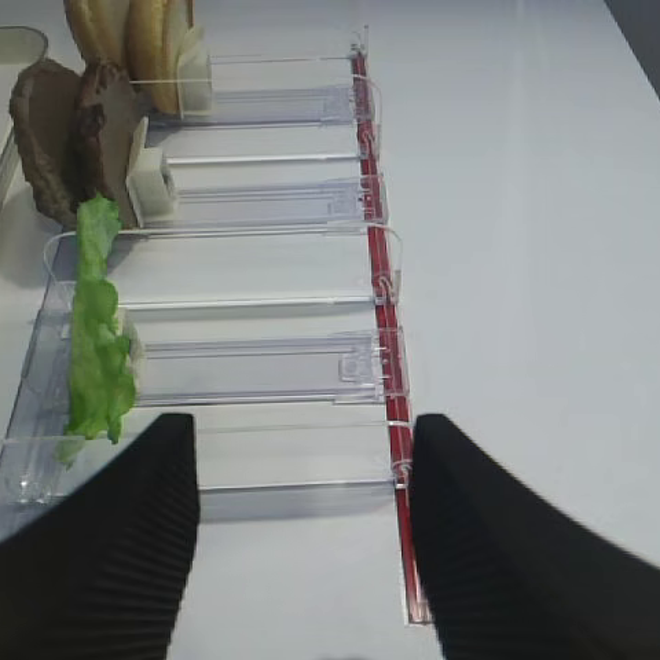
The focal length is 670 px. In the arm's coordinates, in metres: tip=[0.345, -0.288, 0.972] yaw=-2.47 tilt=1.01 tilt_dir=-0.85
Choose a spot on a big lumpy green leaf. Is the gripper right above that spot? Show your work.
Big lumpy green leaf: at (98, 338)
Going straight down, the gripper lands at: (337, 639)
Offset right in the picture ≈ -0.081 m
Offset up in the picture ≈ 0.082 m
Picture right, in the arm's axes = (cos(yaw), sin(yaw)) = (cos(-2.47), sin(-2.47)) = (-0.783, -0.622)
Picture up, in the arm's axes = (-sin(yaw), cos(yaw)) = (0.622, -0.783)
Move = offset right × picture right + offset up × picture up = -0.081 × (-0.783, -0.622) + 0.082 × (0.622, -0.783) = (0.114, -0.014) m
Target = tip + move = (0.345, -0.288) + (0.114, -0.014) = (0.459, -0.302) m
Length of the move = √(0.114² + (-0.014)²) = 0.115 m
Lined up (within 0.02 m)? 0.115 ≥ 0.02, so no
